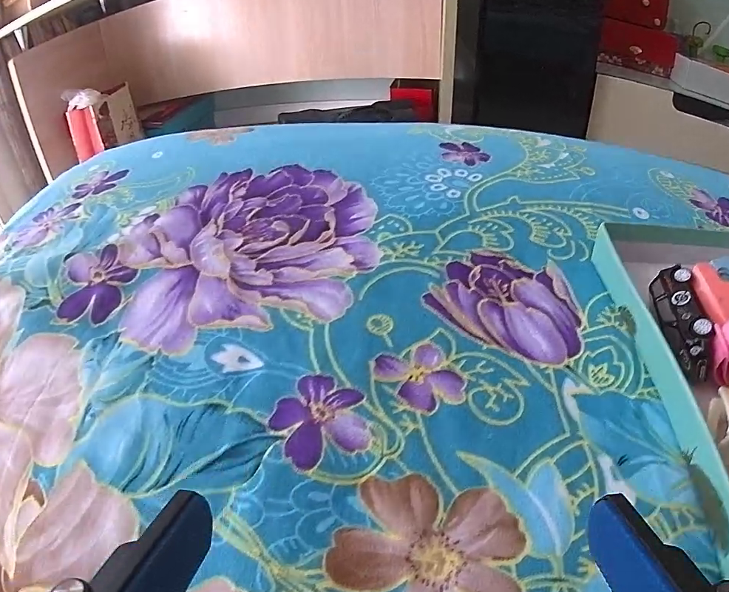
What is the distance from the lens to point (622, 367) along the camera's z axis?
21.0 cm

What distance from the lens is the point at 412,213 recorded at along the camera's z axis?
31.8 centimetres

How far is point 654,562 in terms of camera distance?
64 millimetres

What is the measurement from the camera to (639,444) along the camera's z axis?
6.82 inches

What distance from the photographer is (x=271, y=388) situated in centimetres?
21.0

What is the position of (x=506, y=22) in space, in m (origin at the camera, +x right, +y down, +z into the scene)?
(0.361, -0.756, 1.028)

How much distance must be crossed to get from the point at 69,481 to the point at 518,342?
0.793 ft

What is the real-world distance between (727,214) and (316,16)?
4.310 ft

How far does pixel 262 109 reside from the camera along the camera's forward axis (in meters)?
1.653

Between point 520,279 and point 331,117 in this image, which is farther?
point 331,117

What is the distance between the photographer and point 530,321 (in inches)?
9.51

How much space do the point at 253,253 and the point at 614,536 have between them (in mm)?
264

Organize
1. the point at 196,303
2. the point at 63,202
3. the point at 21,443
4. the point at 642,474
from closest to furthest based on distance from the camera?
1. the point at 642,474
2. the point at 21,443
3. the point at 196,303
4. the point at 63,202

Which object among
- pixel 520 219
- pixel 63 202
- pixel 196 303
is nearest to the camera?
pixel 196 303

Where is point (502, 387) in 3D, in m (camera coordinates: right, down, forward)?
(0.066, 0.043, 0.206)

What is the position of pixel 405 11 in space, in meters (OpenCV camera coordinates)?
(0.106, -0.882, 1.195)

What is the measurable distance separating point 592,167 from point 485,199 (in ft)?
0.431

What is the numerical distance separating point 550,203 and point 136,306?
303mm

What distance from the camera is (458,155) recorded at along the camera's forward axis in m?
0.378

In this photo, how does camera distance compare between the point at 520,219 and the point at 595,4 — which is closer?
the point at 520,219

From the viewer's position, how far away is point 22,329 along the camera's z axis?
0.254 metres

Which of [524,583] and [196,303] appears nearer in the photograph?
[524,583]

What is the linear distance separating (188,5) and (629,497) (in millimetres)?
1674
